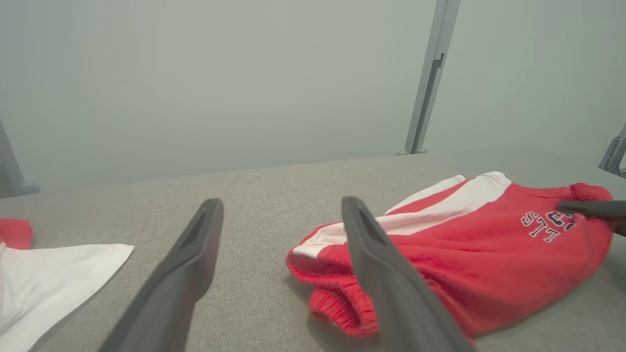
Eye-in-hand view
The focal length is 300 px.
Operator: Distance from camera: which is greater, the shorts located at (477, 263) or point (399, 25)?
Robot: point (399, 25)
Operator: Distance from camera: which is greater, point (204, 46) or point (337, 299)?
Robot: point (204, 46)
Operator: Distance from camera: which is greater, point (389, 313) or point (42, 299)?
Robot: point (42, 299)
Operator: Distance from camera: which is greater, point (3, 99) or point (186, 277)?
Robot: point (3, 99)
